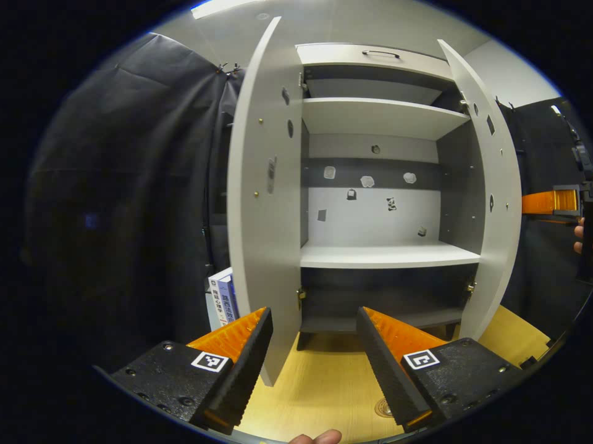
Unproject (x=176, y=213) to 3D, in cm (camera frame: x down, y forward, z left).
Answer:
(-3.8, 62.0, 43.3)

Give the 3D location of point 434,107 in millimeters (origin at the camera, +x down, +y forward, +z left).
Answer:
(-362, 350, -365)

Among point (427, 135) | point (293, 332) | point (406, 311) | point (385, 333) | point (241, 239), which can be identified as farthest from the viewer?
point (427, 135)

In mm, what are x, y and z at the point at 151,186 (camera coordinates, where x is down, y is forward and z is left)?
(-133, 512, 479)

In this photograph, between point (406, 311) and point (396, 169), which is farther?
point (396, 169)

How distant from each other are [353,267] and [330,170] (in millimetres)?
405

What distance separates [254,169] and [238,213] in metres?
0.06

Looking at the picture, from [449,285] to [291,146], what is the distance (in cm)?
62.9

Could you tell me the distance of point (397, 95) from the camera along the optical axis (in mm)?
516

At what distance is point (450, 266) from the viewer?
47.2 cm

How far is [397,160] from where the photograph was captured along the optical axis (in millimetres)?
612

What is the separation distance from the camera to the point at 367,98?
0.40 metres

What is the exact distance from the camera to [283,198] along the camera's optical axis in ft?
0.99

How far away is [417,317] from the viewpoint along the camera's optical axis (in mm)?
400

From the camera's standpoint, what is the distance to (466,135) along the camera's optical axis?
0.36 m

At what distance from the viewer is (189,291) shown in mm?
661

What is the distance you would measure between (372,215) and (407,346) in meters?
0.62

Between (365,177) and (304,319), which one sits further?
(365,177)

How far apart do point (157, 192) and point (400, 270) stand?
2.913 feet

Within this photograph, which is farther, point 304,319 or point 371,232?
point 371,232

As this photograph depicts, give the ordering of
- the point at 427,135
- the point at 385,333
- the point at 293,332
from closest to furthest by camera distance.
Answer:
the point at 385,333, the point at 293,332, the point at 427,135

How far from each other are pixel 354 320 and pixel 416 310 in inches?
7.51

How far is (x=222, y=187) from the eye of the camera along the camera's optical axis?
0.74 metres
